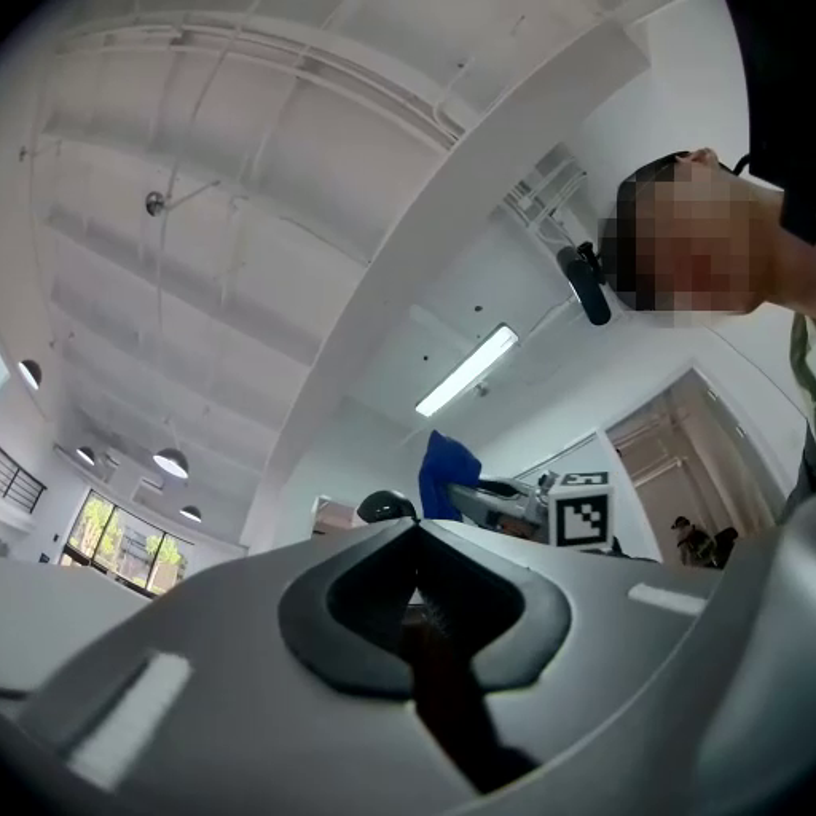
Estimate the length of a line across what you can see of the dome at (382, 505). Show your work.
True size ≈ 5.2 cm
Edge pixels: (358, 507), (411, 504)
Size in the image = sqrt((411 - 358)^2 + (507 - 504)^2) = 53 px
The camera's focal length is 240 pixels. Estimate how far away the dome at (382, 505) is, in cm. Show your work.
Distance from the camera = focal length * true size / size in the image = 240 * 5.2 / 53 = 23.5 cm
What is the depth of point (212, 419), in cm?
342.4
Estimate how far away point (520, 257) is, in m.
2.030
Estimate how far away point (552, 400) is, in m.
2.480
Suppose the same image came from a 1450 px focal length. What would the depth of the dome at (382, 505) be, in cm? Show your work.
Distance from the camera = focal length * true size / size in the image = 1450 * 5.2 / 53 = 142.3 cm
